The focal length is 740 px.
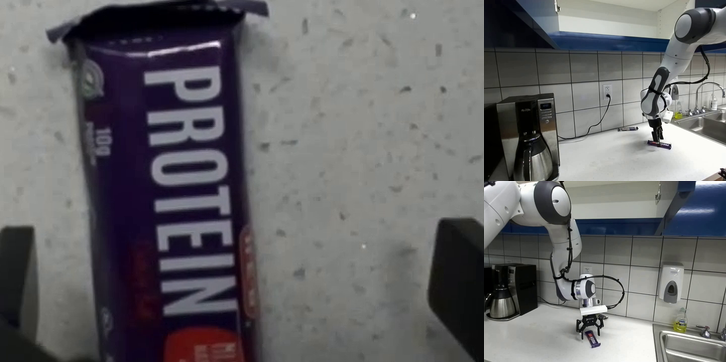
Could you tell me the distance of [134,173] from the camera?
0.541ft

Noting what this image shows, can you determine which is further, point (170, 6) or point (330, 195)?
point (330, 195)

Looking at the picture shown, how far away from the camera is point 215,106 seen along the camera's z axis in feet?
0.546

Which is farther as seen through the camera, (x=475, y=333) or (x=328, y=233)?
(x=328, y=233)

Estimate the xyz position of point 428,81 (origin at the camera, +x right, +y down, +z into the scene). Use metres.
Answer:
(0.044, -0.024, 0.191)

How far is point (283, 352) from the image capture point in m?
0.193

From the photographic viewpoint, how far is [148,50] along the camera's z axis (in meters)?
0.163

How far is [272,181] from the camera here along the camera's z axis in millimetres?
187

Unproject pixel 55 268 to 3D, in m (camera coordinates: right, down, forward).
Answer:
(-0.047, 0.022, 0.181)

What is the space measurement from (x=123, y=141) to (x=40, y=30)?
3.8 centimetres

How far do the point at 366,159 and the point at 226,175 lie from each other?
0.132ft

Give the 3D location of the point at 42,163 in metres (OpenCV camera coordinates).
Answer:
(-0.049, -0.004, 0.178)

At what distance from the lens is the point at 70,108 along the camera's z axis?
0.582ft

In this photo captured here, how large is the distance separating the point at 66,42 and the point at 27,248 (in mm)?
53

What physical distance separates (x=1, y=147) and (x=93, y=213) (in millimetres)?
30

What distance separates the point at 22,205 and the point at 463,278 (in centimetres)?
10.0

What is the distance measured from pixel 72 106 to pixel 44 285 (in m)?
0.046

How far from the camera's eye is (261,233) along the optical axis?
188 millimetres

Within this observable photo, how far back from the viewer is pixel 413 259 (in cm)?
19.5

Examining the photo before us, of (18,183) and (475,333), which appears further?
(18,183)

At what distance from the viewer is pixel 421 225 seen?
0.638ft
